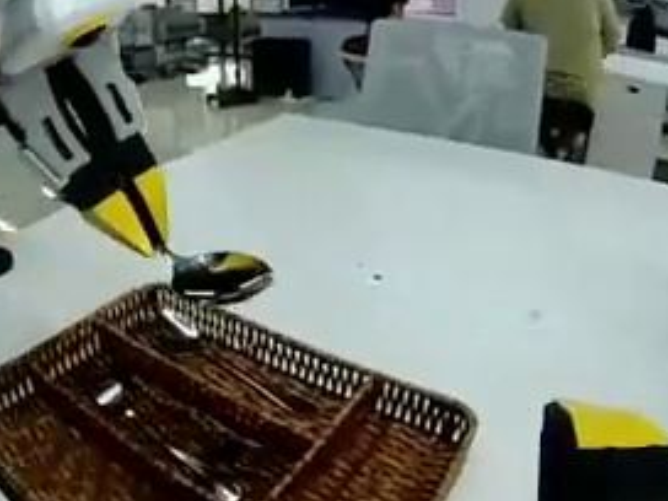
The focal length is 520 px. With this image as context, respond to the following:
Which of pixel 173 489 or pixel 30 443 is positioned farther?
pixel 30 443

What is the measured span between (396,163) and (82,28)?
828 mm

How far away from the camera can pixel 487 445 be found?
1.390ft

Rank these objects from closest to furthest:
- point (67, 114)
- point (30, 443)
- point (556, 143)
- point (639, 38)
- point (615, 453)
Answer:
point (615, 453), point (67, 114), point (30, 443), point (556, 143), point (639, 38)

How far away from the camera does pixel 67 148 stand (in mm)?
248

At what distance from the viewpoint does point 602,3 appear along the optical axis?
1.887 metres

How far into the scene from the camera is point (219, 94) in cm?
455.6

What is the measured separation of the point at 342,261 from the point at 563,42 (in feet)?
6.080

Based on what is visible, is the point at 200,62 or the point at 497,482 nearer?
the point at 497,482

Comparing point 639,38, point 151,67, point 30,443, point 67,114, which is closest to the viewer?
point 67,114

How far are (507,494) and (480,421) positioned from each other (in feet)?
0.283

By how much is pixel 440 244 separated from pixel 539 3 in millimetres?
1776

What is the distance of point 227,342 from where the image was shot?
1.633 ft

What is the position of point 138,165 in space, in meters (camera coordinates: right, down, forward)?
(-0.110, -0.048, 0.277)

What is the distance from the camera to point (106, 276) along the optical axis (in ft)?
1.987

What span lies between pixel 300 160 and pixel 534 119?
56.1 centimetres

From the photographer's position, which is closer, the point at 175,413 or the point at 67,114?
the point at 67,114

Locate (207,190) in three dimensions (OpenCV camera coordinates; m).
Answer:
(-0.209, -0.100, 0.841)

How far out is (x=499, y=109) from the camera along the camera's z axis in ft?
3.740

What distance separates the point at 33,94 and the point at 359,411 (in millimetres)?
326

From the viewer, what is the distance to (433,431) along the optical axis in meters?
0.410

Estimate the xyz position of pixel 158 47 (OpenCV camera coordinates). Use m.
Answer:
(-1.905, -2.245, 5.193)

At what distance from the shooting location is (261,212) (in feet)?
2.557
